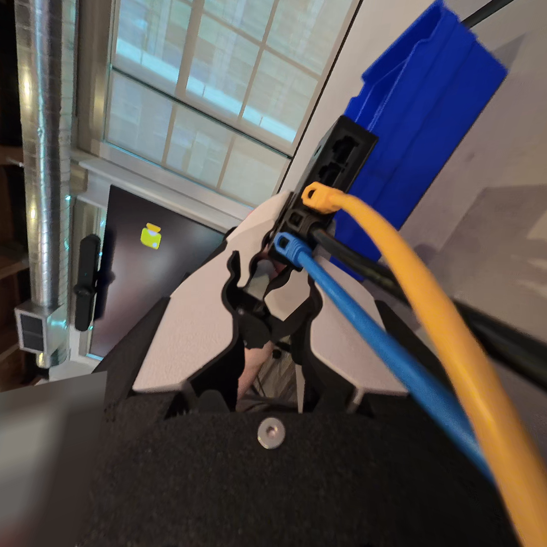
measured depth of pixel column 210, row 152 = 2.66 m
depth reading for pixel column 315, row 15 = 2.10 m
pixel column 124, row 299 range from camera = 1.91 m
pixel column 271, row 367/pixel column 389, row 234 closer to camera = pixel column 389, row 234
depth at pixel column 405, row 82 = 0.23 m
